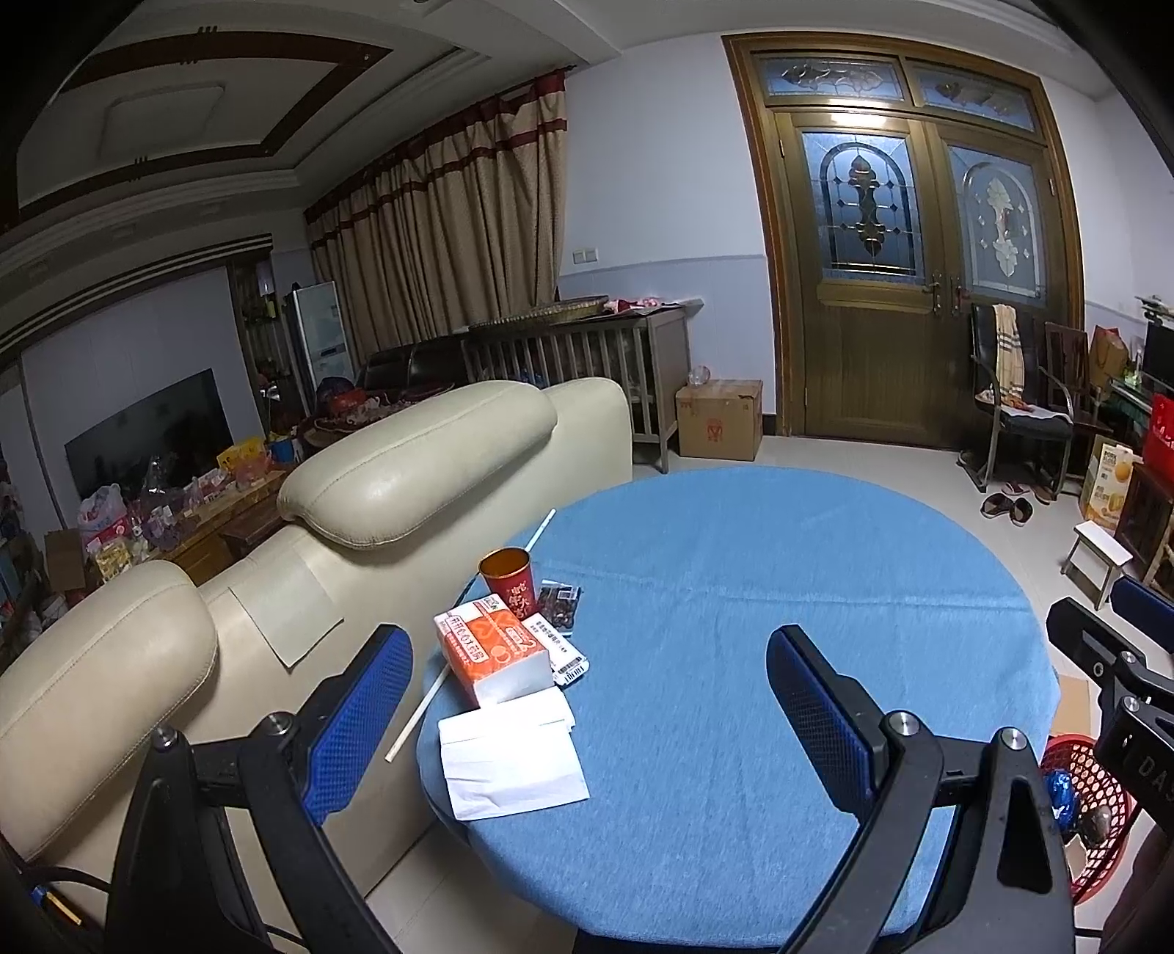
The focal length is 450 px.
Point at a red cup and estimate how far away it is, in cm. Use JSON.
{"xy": [505, 575], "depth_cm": 55.0}
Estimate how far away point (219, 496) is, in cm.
189.7
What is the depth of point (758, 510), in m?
0.75
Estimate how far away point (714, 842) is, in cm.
28.6
